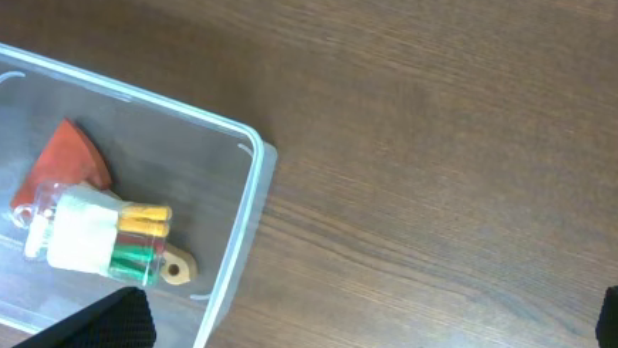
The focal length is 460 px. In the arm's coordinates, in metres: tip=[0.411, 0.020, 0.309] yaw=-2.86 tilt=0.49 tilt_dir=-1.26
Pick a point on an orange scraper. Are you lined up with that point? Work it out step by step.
Orange scraper: at (70, 162)
Going straight down, the gripper lands at: (374, 203)
Error right in the image ≈ -0.276 m
Error up in the image ≈ 0.035 m
Image right, in the arm's axes = (cos(yaw), sin(yaw)) = (cos(-2.86), sin(-2.86)) = (-0.961, -0.278)
Image up, in the arm's axes = (-sin(yaw), cos(yaw)) = (0.278, -0.961)
Move = error right × image right + error up × image up = -0.276 × (-0.961, -0.278) + 0.035 × (0.278, -0.961) = (0.275, 0.043) m
Target = tip + move = (0.411, 0.020) + (0.275, 0.043) = (0.686, 0.063) m
Distance to move = √(0.275² + 0.043²) = 0.278 m
Lined up (within 0.02 m)? 0.278 ≥ 0.02, so no
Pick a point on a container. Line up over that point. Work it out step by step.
Container: at (191, 159)
Going straight down, the gripper lands at: (374, 203)
Error right in the image ≈ -0.168 m
Error up in the image ≈ 0.038 m
Image right, in the arm's axes = (cos(yaw), sin(yaw)) = (cos(-2.86), sin(-2.86)) = (-0.961, -0.278)
Image up, in the arm's axes = (-sin(yaw), cos(yaw)) = (0.278, -0.961)
Move = error right × image right + error up × image up = -0.168 × (-0.961, -0.278) + 0.038 × (0.278, -0.961) = (0.172, 0.010) m
Target = tip + move = (0.411, 0.020) + (0.172, 0.010) = (0.583, 0.030) m
Distance to move = √(0.172² + 0.010²) = 0.172 m
Lined up already (within 0.02 m)? 0.172 ≥ 0.02, so no
